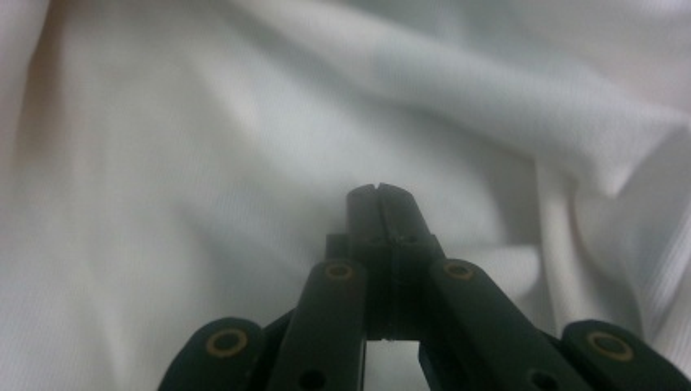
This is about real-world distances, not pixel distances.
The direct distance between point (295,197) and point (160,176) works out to 6 centimeters.
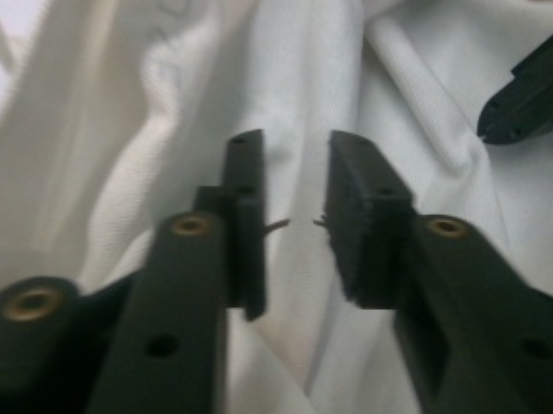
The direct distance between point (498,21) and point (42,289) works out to 18 centimeters.
